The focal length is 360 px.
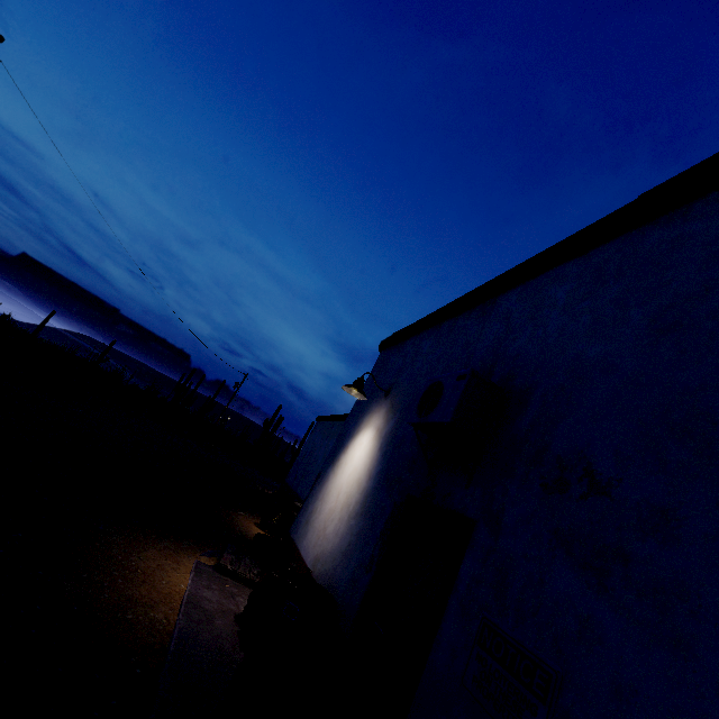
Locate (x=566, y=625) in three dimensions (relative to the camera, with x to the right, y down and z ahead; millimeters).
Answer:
(1037, 1329, 1798)

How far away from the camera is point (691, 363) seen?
6.43ft

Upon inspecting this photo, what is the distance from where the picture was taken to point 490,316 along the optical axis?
4.32 m

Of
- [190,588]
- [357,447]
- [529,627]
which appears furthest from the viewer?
[357,447]

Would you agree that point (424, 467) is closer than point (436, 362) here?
Yes

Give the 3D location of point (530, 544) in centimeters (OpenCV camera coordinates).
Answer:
(105, 114, 221)

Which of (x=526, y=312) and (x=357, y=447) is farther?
(x=357, y=447)

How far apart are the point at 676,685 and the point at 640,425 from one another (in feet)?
3.78

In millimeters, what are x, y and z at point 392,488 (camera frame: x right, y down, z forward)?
(380, 1475, 4121)

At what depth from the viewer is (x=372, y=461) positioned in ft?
16.6

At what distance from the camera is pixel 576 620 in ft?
5.81

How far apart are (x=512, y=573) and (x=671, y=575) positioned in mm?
863

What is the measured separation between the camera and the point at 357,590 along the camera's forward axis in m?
3.61

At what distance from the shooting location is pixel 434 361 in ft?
16.6

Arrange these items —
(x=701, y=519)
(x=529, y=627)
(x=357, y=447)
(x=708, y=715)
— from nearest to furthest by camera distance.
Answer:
(x=708, y=715) < (x=701, y=519) < (x=529, y=627) < (x=357, y=447)

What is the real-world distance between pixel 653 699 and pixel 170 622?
4.10m

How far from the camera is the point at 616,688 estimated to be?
151 cm

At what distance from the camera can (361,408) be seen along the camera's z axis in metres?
6.91

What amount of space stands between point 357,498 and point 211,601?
7.23ft

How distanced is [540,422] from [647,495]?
0.91 metres

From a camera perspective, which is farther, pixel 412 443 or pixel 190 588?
pixel 190 588

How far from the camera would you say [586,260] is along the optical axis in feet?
10.7

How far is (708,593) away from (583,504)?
2.13 feet
